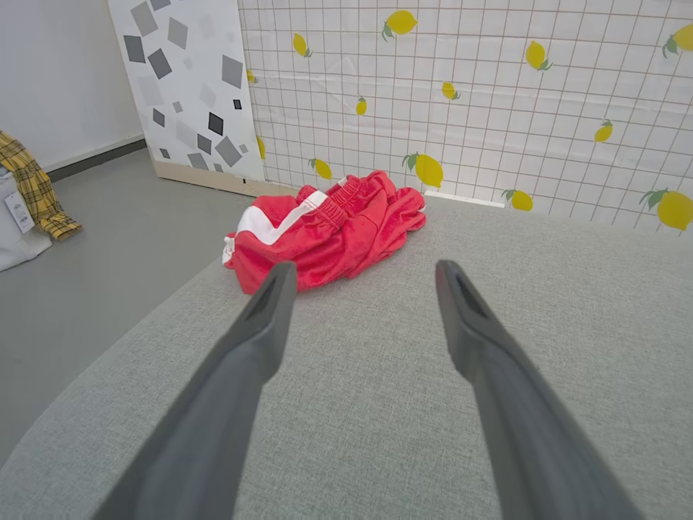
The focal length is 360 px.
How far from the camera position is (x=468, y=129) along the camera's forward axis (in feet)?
2.862

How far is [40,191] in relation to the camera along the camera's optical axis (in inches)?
42.51

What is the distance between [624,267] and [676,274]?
0.047m

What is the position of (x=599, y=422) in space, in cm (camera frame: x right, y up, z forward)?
(15.7, -10.1, 21.5)

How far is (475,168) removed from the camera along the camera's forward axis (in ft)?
3.020

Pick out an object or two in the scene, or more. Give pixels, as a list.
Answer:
- elastic waistband [342, 199]

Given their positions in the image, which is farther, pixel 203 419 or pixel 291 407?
pixel 291 407

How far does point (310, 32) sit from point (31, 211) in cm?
100.1

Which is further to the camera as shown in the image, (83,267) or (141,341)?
(83,267)

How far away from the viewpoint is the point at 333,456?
0.215m

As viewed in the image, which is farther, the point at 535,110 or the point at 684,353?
the point at 535,110

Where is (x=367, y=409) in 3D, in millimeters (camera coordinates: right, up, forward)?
(14, -99, 235)

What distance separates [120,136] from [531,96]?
72.37 inches

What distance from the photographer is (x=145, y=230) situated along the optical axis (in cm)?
115.0

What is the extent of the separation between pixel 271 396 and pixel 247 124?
1.075 m

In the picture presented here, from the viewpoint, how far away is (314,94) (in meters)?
0.986

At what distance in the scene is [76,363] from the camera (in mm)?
717

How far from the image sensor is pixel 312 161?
1115 mm
